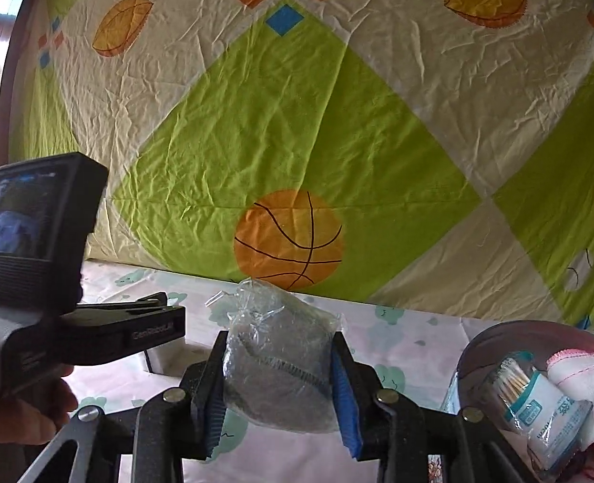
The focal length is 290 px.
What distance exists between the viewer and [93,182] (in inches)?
4.53

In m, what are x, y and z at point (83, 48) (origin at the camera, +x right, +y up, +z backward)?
(-0.394, 0.383, -0.355)

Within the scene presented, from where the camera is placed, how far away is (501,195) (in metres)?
0.304

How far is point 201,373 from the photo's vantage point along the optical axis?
86 millimetres

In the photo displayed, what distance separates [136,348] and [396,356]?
256 mm

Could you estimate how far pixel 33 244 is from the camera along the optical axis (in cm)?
8.6

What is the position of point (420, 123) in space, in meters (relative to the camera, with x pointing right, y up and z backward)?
(0.143, 0.137, -0.296)

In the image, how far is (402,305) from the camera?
0.391 m

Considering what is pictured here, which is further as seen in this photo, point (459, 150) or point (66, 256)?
point (459, 150)

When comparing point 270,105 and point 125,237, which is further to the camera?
point 125,237

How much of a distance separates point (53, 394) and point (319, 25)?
0.410 meters

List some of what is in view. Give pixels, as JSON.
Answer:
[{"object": "clear plastic bag", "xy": [275, 364]}, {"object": "round tin", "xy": [465, 364]}]

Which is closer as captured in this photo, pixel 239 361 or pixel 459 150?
pixel 239 361

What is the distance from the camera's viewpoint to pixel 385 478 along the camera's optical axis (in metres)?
0.044

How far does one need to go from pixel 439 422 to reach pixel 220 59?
0.413 metres

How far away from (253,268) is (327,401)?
1.036 ft

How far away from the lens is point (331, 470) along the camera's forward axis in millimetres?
152

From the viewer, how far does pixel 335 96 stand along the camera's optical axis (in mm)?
310
